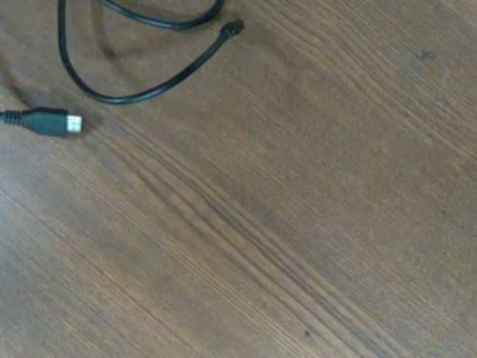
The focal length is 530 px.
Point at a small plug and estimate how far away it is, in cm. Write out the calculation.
Location: (49, 121)
Endpoints: (5, 117), (82, 125)
Apparent span = sqrt((82 - 5)**2 + (125 - 117)**2) = 77 px
Physical span ~ 5.8 cm
Distance from the camera = focal length * physical span / apparent span = 530 * 5.8 / 77 = 39.9 cm
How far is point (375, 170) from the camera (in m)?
0.422
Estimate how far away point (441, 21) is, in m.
0.440
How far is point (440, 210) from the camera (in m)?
0.421
